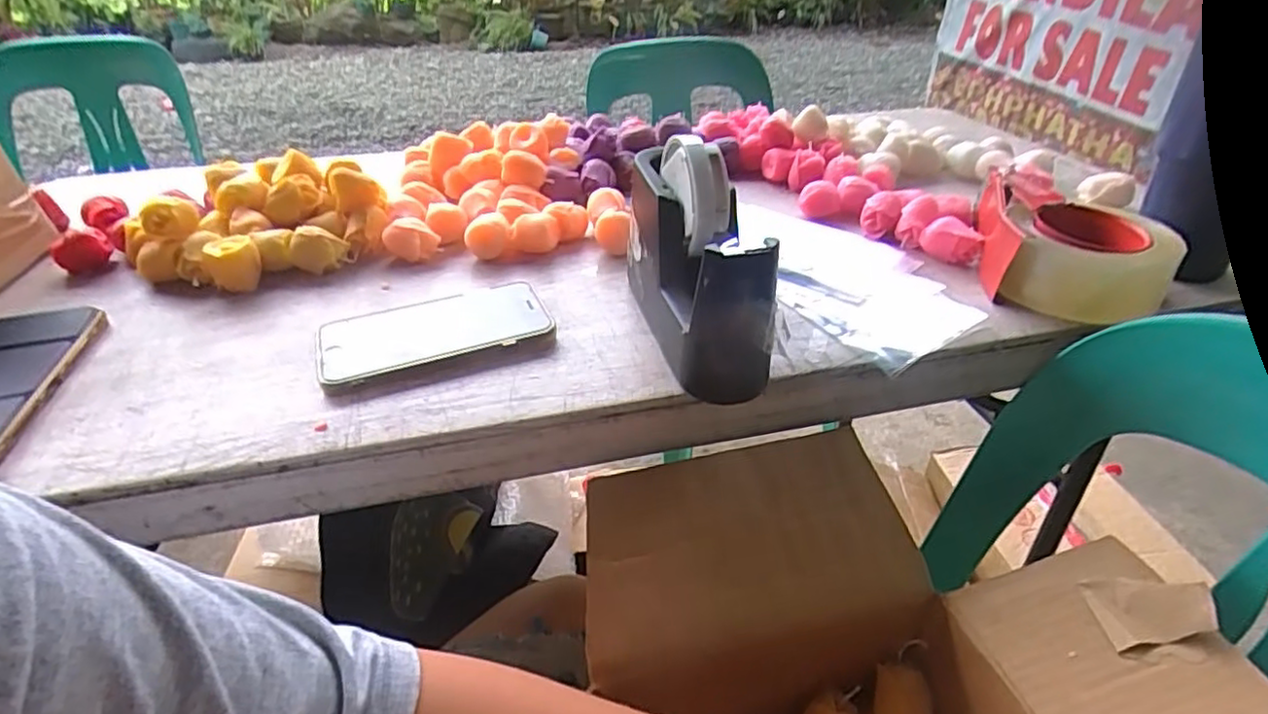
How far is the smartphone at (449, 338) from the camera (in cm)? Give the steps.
Edges: (317, 359), (547, 309)
Physical size across the line of sight ≈ 16.8 cm
Apparent size = √((547 - 317)² + (359 - 309)²) = 235 px
Focal length ≈ 670 px
Distance = focal length · physical size / apparent size = 670 · 16.8 / 235 = 47.9 cm
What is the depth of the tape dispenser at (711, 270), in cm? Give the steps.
Edges: (711, 143), (697, 399)
Physical size across the line of sight ≈ 17.4 cm
Apparent size = √((711 - 697)² + (399 - 143)²) = 256 px
Distance = focal length · physical size / apparent size = 670 · 17.4 / 256 = 45.5 cm
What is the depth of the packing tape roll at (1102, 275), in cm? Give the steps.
Edges: (1008, 264), (1180, 263)
Physical size across the line of sight ≈ 13.4 cm
Apparent size = √((1180 - 1008)² + (264 - 263)²) = 172 px
Distance = focal length · physical size / apparent size = 670 · 13.4 / 172 = 52.2 cm
